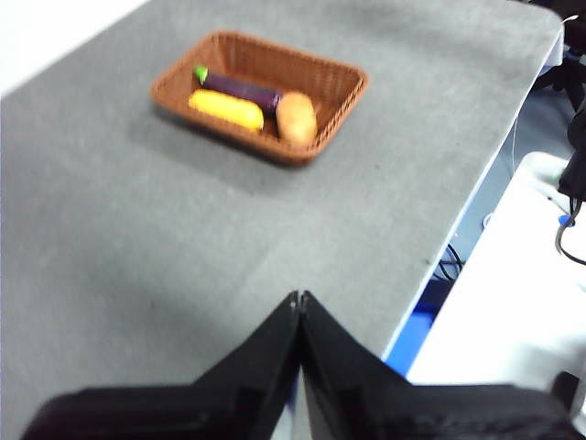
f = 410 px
Can you tell if the surface at (396, 315) is more than 80 centimetres away from the camera?
Answer: no
Can you tell if the surface at (123, 57) is more than 170 centimetres away from the camera?
Answer: no
Can you tell if the surface at (323, 102) is more than 100 centimetres away from the camera?
Answer: no
